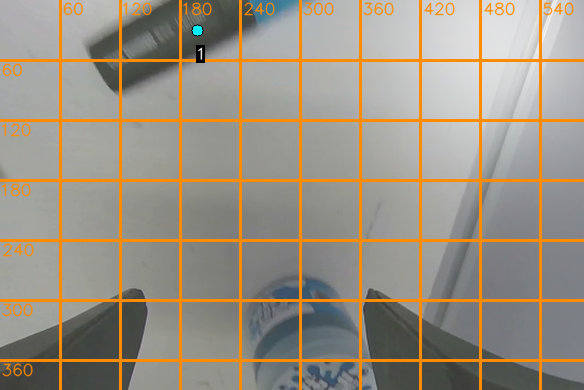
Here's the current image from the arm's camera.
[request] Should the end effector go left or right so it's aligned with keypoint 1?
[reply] Left
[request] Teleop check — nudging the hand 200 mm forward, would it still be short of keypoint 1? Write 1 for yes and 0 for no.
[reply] 0
